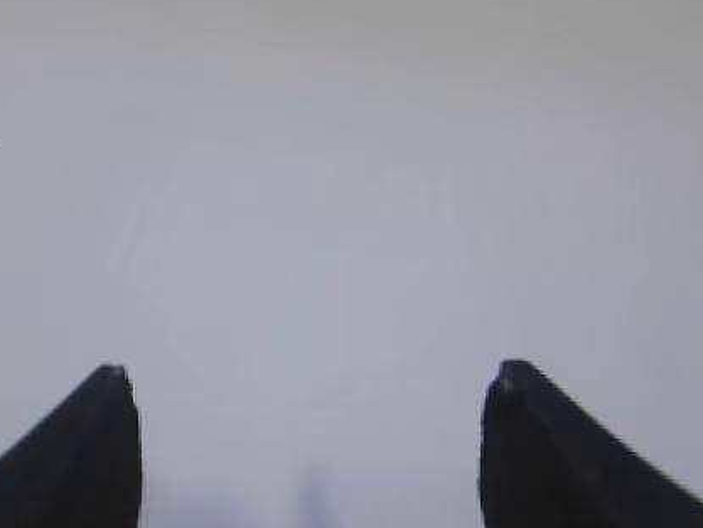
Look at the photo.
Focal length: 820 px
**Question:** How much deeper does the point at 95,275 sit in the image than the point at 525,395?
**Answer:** About 0.268 metres.

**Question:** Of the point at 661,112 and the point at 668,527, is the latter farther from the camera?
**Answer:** No.

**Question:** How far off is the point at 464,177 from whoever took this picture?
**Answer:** About 0.422 metres.

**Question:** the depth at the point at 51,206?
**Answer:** About 0.393 metres.

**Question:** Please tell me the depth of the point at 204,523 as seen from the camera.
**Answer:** About 0.319 metres.

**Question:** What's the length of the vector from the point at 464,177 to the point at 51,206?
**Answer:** About 0.205 metres.

